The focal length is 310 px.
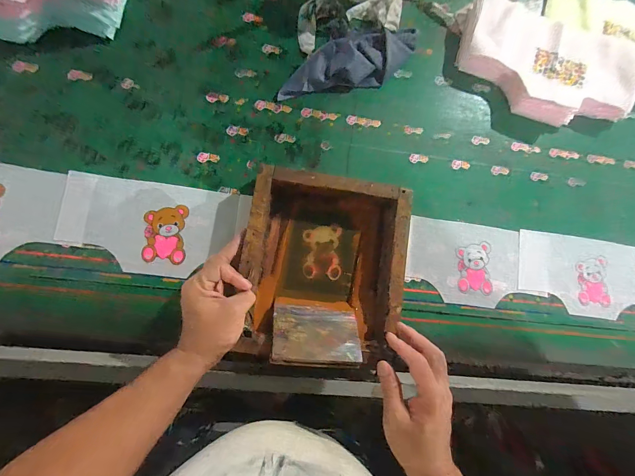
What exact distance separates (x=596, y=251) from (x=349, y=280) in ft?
1.501

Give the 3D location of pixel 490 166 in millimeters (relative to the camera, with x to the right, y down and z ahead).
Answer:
(313, -130, 555)

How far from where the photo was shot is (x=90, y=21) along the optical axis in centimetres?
47.3

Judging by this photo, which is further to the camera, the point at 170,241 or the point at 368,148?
the point at 368,148

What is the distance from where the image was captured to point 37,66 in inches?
19.05

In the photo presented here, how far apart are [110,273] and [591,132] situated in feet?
2.902

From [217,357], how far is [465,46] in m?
0.662

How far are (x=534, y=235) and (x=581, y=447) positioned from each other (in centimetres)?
143.5

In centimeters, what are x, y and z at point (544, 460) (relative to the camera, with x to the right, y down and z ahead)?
(105.7, 103.8, 142.9)

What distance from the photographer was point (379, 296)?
1.571 ft

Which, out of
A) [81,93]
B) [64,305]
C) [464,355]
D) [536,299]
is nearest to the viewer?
[64,305]

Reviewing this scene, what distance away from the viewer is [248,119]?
505 mm

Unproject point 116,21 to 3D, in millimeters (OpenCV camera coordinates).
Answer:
(-317, -341, 484)

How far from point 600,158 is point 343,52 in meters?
0.523

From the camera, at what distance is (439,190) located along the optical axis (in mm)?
534

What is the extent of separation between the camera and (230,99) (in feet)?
1.659

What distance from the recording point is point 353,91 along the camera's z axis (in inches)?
20.85

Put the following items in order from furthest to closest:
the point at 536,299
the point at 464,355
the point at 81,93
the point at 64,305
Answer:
1. the point at 464,355
2. the point at 536,299
3. the point at 81,93
4. the point at 64,305

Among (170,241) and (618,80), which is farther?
(618,80)

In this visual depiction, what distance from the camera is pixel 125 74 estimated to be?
492mm

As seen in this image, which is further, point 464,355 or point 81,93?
point 464,355

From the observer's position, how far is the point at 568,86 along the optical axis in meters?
0.556

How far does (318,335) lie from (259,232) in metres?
0.164
